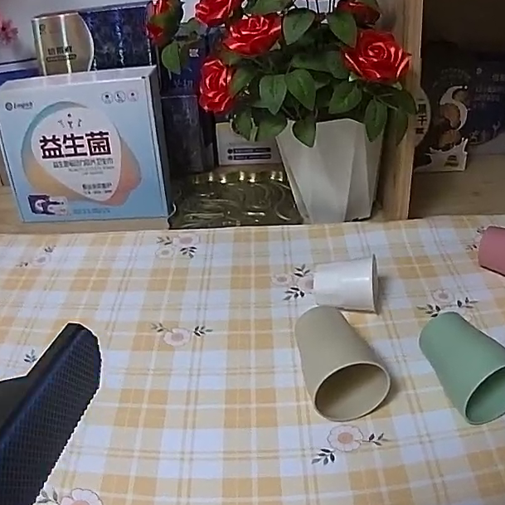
A puck slides from the beige cup at (341,361) horizontally toward the right border of the image. Will it go over the image's central vertical line? no
Which edge should a side-to-side scan start from, right or left, if the beige cup at (341,361) is meant to come ahead of the green cup at (468,368)? left
Which way should the green cup at (468,368) slide to reach the nearer side edge of the photo, right or left? right
